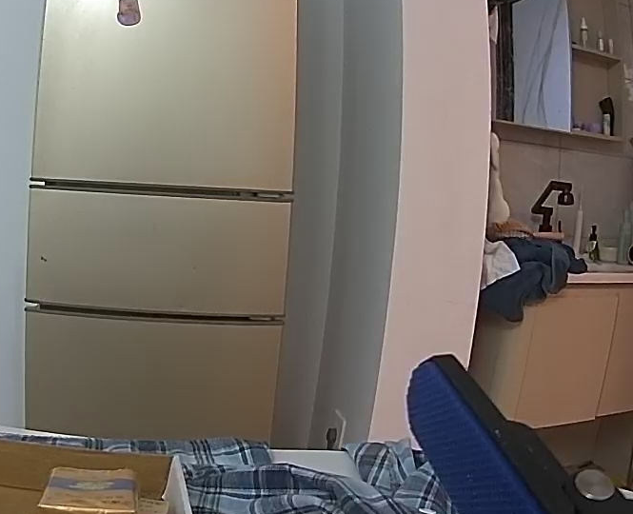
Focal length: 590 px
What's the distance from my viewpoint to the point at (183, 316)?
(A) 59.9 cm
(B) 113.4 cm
B
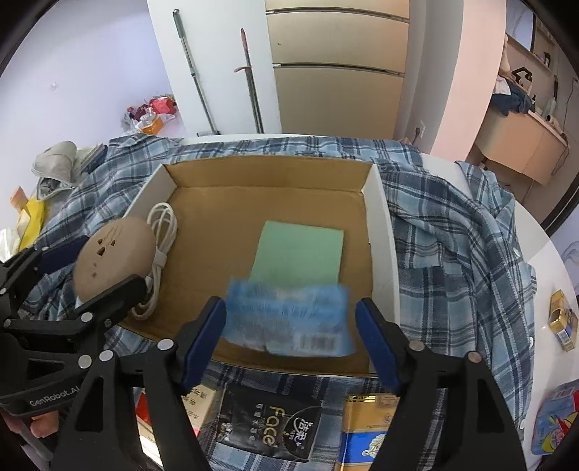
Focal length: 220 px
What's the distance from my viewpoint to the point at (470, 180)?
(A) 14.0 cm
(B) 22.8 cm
B
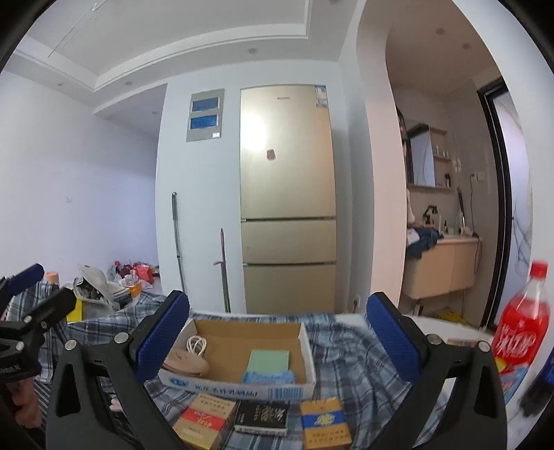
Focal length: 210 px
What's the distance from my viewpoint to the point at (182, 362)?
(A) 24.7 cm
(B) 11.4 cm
A
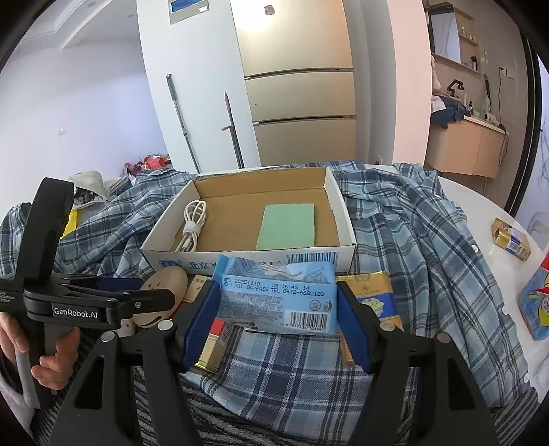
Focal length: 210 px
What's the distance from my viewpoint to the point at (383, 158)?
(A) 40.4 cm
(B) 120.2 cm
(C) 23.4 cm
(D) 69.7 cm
B
